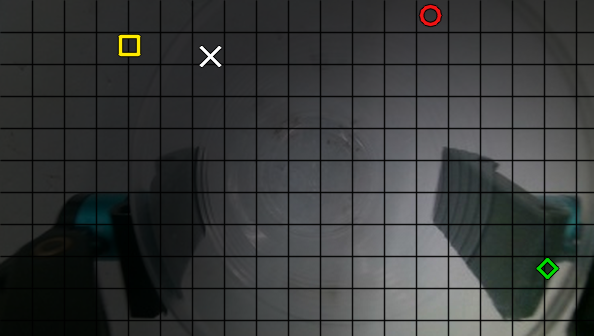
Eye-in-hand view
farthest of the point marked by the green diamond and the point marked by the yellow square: point marked by the yellow square
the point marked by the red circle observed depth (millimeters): 149
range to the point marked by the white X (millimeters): 144
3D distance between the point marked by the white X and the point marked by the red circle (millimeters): 96
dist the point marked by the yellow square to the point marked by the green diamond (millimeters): 158
